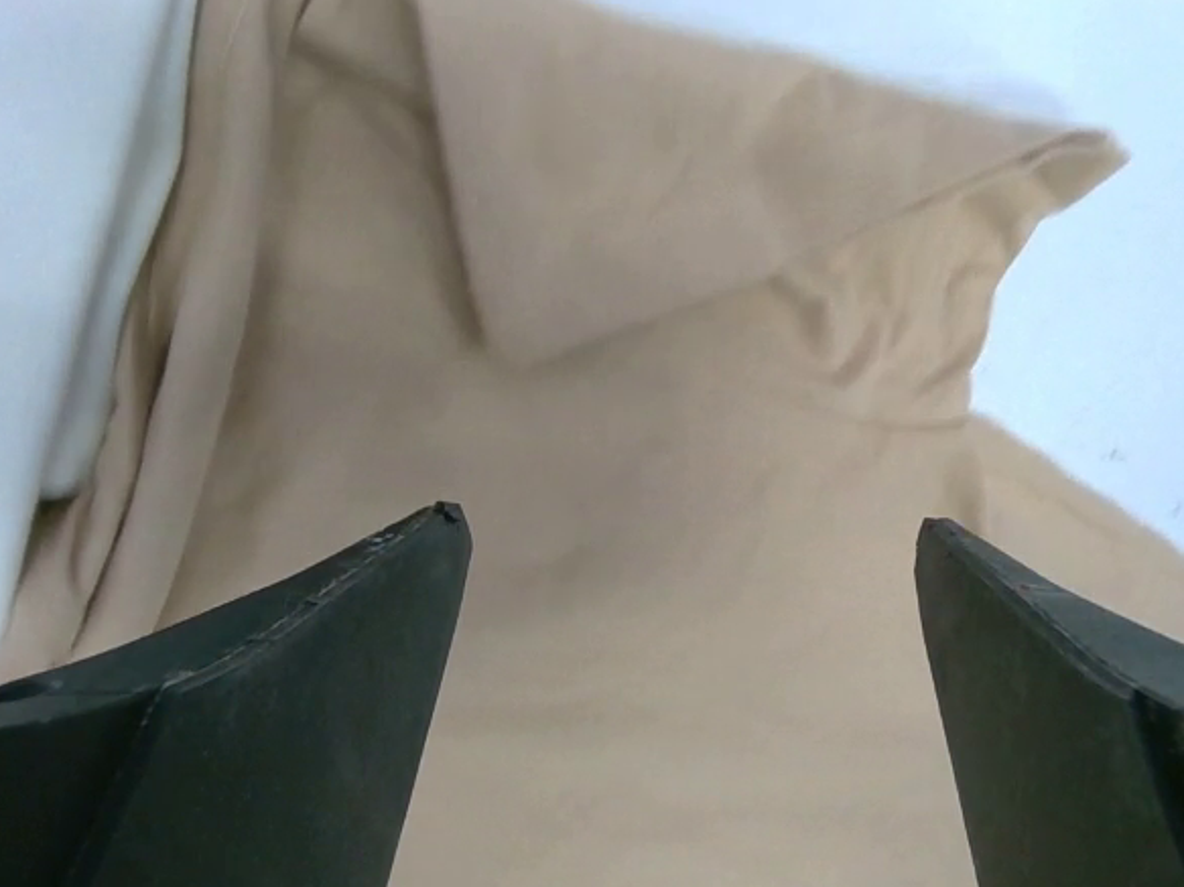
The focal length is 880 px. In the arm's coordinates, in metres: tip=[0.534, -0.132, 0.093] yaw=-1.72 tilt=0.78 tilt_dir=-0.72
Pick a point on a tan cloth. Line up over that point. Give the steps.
Tan cloth: pixel (579, 258)
Where the gripper would land: (547, 428)
Gap right in the picture ≈ 0.010 m
Gap up in the picture ≈ 0.041 m
Picture right, in the arm's axes = (cos(yaw), sin(yaw)) = (cos(-1.72), sin(-1.72)) = (-0.149, -0.989)
Picture up, in the arm's axes = (-sin(yaw), cos(yaw)) = (0.989, -0.149)
Move = gap right × picture right + gap up × picture up = 0.010 × (-0.149, -0.989) + 0.041 × (0.989, -0.149) = (0.039, -0.016) m
New position = tip + move = (0.534, -0.132) + (0.039, -0.016) = (0.573, -0.148) m
Length of the move = √(0.039² + (-0.016)²) = 0.042 m
Lined up already (within 0.02 m)? 0.042 ≥ 0.02, so no
